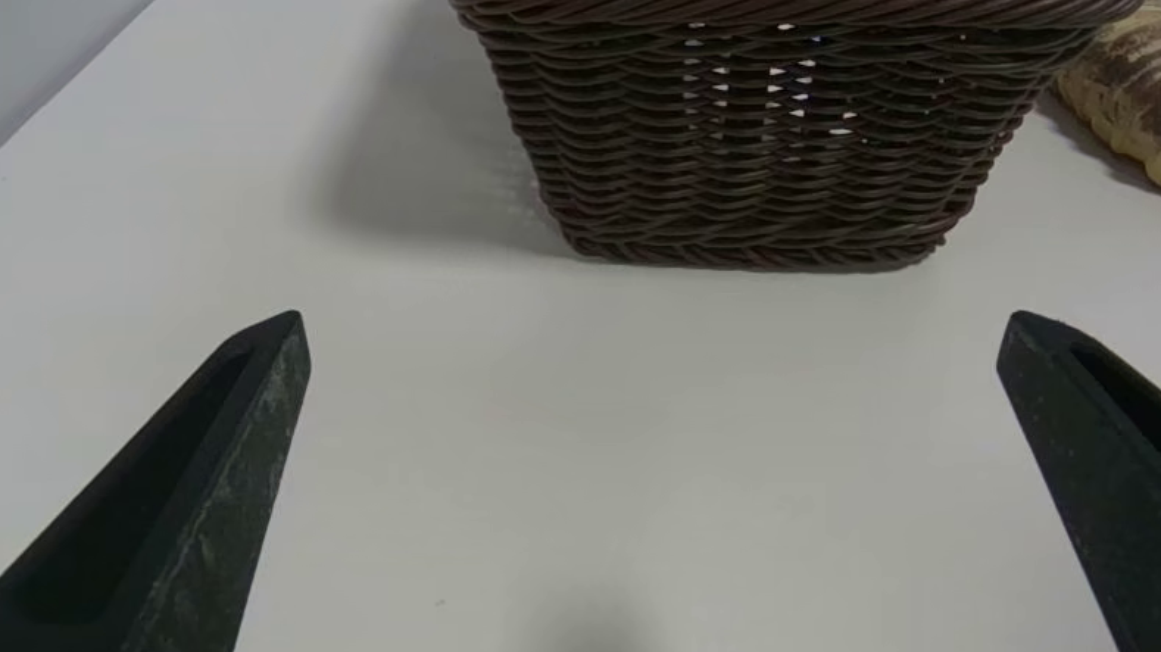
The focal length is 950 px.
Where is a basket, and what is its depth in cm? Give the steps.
Location: (783, 102)
Endpoints: (483, 48), (1086, 48)
Apparent size = 1086 - 483 = 603 px
Physical size ≈ 16.5 cm
Distance from the camera = focal length × physical size / apparent size = 950 × 16.5 / 603 = 26.0 cm
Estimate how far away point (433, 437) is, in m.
0.279
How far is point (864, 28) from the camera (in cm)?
24.9
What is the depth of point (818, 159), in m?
0.290
